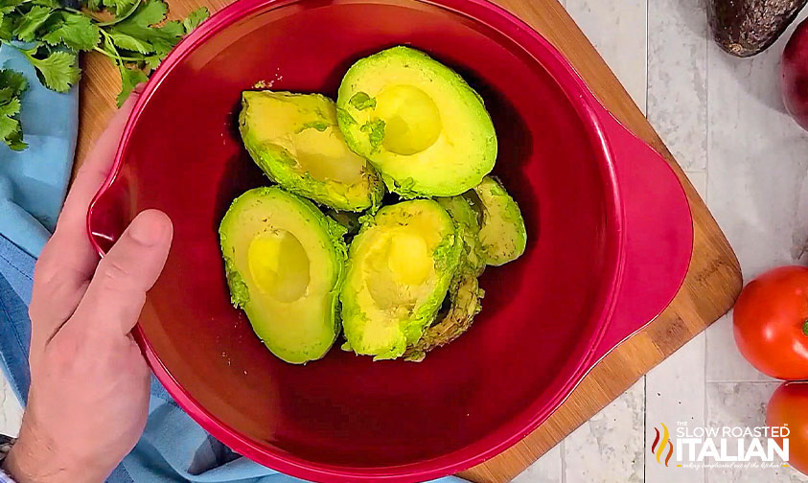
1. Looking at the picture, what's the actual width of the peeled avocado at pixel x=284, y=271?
Around 6 cm across.
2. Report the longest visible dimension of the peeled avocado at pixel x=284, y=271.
Around 9 cm, longest side.
